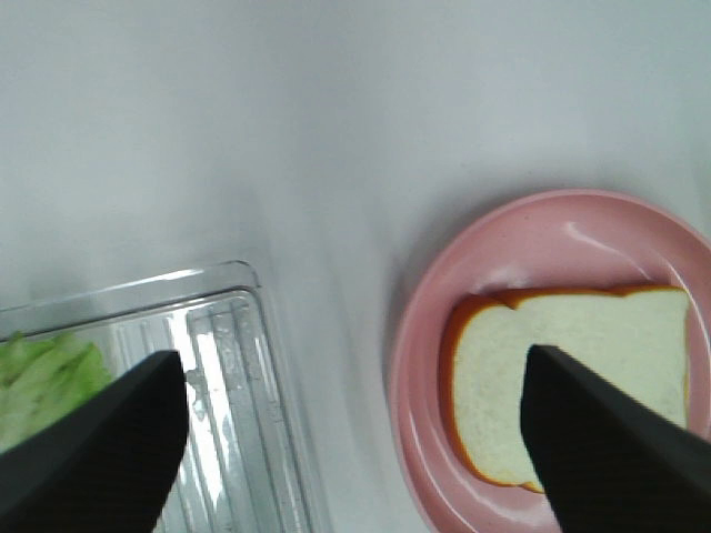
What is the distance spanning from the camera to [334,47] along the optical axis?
29.3 cm

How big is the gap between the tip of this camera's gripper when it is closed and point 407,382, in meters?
0.164

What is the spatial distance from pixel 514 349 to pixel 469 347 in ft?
0.077

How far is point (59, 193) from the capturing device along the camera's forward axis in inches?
10.65

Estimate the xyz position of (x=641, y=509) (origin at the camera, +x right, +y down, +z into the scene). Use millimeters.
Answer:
(40, 37, 77)

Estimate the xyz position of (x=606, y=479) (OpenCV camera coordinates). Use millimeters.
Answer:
(40, 38, 88)

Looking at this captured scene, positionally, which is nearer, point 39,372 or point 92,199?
point 39,372

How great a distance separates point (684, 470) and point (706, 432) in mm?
291

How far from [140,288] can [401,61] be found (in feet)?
0.594

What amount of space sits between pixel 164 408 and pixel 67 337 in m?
0.159

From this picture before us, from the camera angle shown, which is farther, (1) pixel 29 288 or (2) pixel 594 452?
(1) pixel 29 288

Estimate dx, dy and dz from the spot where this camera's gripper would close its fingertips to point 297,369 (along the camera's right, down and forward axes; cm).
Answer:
(-2.9, 3.5, 16.6)

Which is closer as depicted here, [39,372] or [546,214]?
[39,372]

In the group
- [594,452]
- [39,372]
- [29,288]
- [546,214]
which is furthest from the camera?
[546,214]

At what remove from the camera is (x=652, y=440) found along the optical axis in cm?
8.0

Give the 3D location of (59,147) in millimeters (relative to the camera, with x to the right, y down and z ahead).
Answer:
(-144, -46, 271)

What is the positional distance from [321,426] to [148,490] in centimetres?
19.7

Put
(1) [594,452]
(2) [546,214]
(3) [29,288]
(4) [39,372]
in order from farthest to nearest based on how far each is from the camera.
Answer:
(2) [546,214] > (3) [29,288] > (4) [39,372] > (1) [594,452]

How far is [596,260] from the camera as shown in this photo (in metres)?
0.306

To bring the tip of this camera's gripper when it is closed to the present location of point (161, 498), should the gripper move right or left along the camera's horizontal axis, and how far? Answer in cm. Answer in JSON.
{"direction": "left", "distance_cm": 3.7}

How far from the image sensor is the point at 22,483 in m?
0.070

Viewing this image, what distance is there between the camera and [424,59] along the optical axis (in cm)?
30.1

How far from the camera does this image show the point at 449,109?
303 mm

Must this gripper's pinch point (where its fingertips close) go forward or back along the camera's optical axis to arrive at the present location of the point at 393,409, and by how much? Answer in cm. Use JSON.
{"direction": "forward", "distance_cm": 14.7}

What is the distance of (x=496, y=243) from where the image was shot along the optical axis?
0.294 metres

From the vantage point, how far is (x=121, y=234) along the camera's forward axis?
275 mm

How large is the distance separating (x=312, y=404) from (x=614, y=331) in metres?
0.161
